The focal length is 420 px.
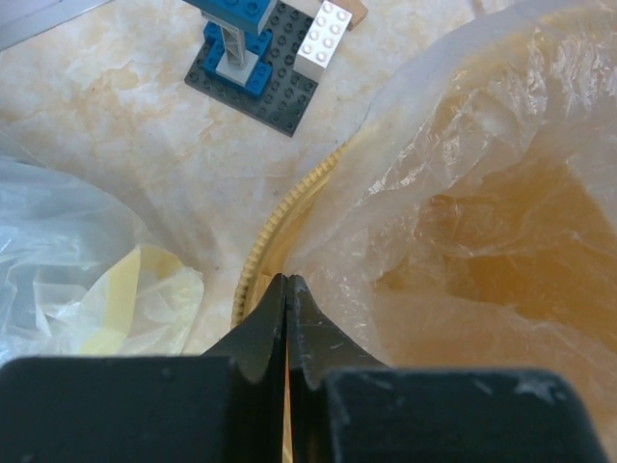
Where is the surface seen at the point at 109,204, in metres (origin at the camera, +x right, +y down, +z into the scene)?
(-0.153, -0.021, 0.310)

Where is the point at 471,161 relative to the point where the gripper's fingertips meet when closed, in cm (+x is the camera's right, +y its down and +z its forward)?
(7.4, -4.8, 2.4)

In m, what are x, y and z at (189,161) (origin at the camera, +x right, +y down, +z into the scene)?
(-0.126, -0.074, 0.434)

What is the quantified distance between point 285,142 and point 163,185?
0.452 ft

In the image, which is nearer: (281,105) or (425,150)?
(425,150)

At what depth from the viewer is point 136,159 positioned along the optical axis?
42.6 cm

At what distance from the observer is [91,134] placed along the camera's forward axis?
42.1 centimetres

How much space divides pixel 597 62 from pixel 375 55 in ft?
1.077

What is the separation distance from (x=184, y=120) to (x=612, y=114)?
367 mm

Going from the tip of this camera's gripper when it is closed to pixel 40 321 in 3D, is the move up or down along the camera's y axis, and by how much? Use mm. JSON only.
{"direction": "down", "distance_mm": 36}

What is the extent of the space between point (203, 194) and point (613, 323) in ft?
1.179

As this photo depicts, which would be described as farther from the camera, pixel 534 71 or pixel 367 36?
pixel 367 36

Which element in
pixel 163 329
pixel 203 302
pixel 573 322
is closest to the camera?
pixel 573 322

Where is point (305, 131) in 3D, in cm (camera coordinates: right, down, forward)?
(-0.4, -10.9, 45.4)

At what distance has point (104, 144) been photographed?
1.385 feet

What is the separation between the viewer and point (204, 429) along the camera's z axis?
0.098 ft

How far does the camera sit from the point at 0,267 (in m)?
0.241

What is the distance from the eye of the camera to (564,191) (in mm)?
256

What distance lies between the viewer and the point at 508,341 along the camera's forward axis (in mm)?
289

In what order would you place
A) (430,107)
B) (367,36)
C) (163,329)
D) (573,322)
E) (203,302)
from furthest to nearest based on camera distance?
1. (367,36)
2. (203,302)
3. (163,329)
4. (573,322)
5. (430,107)

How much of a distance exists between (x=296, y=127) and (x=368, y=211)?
1.029 ft

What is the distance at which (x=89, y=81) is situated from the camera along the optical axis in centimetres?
42.3

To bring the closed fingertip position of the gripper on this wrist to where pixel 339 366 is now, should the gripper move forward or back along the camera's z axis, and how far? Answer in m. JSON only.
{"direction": "back", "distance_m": 0.073}

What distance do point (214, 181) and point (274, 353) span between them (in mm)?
375

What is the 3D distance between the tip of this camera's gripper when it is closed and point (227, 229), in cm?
29.9

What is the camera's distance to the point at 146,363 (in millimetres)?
33
